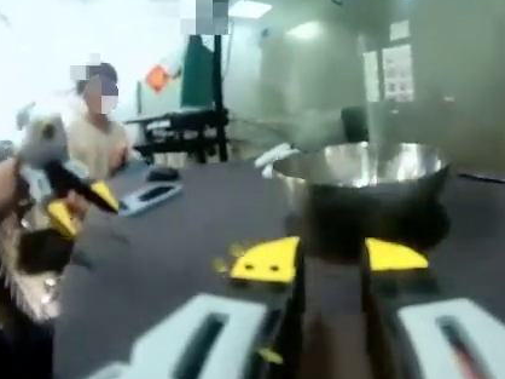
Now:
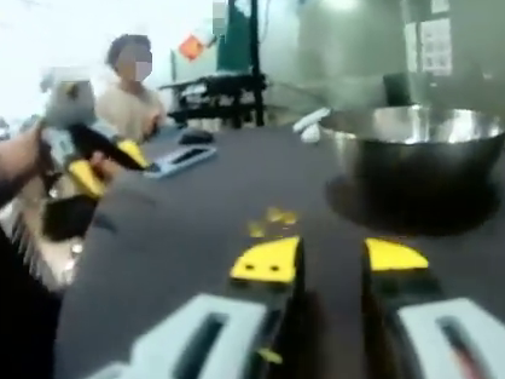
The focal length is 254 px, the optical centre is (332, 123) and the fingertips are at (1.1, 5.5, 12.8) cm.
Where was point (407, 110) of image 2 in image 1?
[357, 148]
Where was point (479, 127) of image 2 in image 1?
[424, 161]
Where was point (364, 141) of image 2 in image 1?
[313, 184]
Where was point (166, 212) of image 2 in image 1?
[138, 249]
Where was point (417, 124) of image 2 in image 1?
[366, 161]
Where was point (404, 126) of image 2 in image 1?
[354, 164]
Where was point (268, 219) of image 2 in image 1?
[232, 254]
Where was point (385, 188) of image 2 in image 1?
[331, 225]
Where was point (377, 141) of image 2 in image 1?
[325, 184]
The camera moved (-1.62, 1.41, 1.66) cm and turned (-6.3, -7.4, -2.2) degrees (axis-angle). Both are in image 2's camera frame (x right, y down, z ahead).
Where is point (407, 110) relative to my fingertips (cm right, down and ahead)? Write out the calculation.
Match in image 1: (357, 148)
Lens distortion: too large to triangulate
Depth: about 34.5 cm
Right of the camera: about 10.5 cm
Down from the camera: about -1.8 cm
From the fingertips = (right, down, depth) - fingertips = (10.5, -1.8, 34.5) - (1.1, 5.5, 12.8) = (9.4, -7.3, 21.7) cm
Between the fingers? no
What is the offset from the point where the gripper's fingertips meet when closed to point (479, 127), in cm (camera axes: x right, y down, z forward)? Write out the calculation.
Match in image 1: (424, 161)
Lens distortion: too large to triangulate
Depth: about 27.0 cm
Right of the camera: about 17.6 cm
Down from the camera: about 0.5 cm
From the fingertips = (right, down, depth) - fingertips = (17.6, 0.5, 27.0) - (1.1, 5.5, 12.8) = (16.5, -5.0, 14.2) cm
Between the fingers? no
